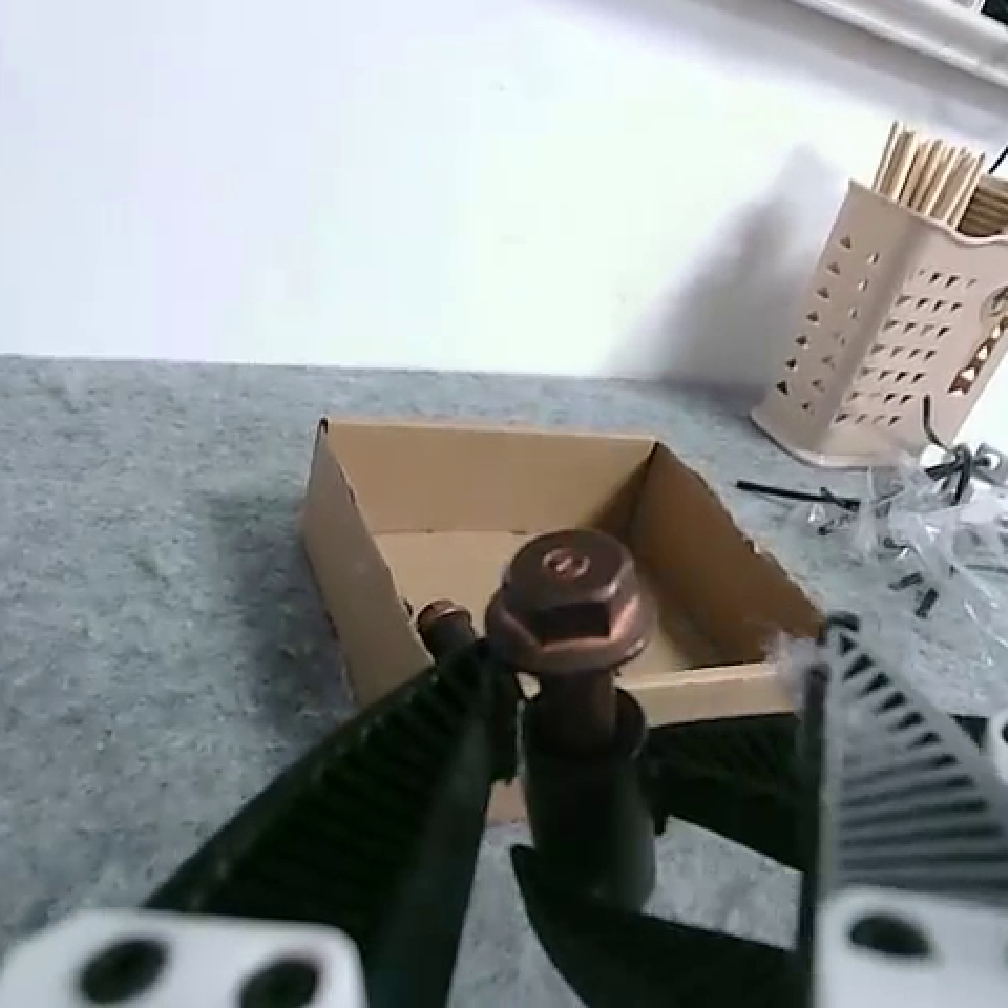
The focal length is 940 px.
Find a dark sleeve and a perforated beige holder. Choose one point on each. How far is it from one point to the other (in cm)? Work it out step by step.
Dark sleeve: pixel (591, 811), depth: about 12.3 cm
Perforated beige holder: pixel (922, 316), depth: about 55.7 cm
Gap in the image plane: about 25.2 cm
Depth gap = 55.7 - 12.3 = 43.4 cm
Total distance = sqrt(gap in the image plane^2 + depth gap^2) = sqrt(25.2^2 + 43.4^2) = 50.2 cm
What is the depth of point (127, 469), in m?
0.37
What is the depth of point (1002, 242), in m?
0.55
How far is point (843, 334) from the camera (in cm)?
56.3
